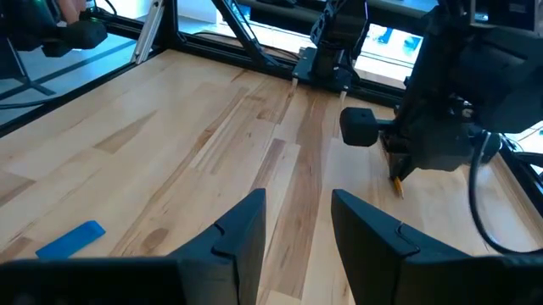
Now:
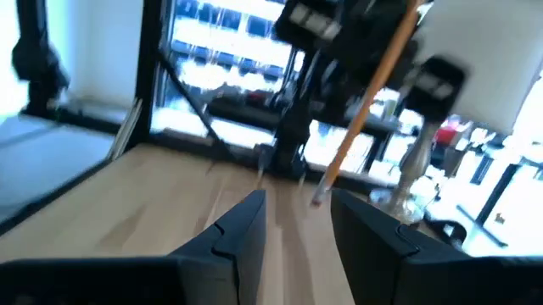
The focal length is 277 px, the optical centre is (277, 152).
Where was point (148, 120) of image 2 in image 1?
[174, 22]
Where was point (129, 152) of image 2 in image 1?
[154, 58]
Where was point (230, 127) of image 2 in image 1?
[275, 33]
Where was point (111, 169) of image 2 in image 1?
[131, 75]
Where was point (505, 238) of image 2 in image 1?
out of view
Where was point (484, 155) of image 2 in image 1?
out of view
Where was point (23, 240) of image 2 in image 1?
[30, 136]
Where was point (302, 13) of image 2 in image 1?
out of view
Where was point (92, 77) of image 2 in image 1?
out of view
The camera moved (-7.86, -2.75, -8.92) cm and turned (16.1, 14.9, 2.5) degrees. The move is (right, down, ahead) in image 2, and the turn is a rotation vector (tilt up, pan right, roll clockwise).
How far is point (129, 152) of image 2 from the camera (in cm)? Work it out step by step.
In image 1: (154, 58)
Lens distortion: small
Corrected for the turn = (154, 58) rotated by (-16.1, -14.9, -2.5) degrees = (61, 139)
Shift in x = 61 - 129 = -68 px
Pixels from centre = 61 - 277 = -216 px
Depth = (focal length * move right - pixels from centre * move ahead) / shift = (277 * (-7.86) - (-216) * (-8.92)) / (-68) = (-2177.22 - 1926.72) / (-68) = -4103.94 / (-68) = 60.4 cm
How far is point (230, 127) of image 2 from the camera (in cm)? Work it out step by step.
In image 1: (275, 33)
Lens distortion: small
Corrected for the turn = (275, 33) rotated by (-16.1, -14.9, -2.5) degrees = (200, 117)
Shift in x = 200 - 230 = -30 px
Pixels from centre = 200 - 277 = -77 px
Depth = (focal length * move right - pixels from centre * move ahead) / shift = (277 * (-7.86) - (-77) * (-8.92)) / (-30) = (-2177.22 - 686.84) / (-30) = -2864.06 / (-30) = 95.5 cm
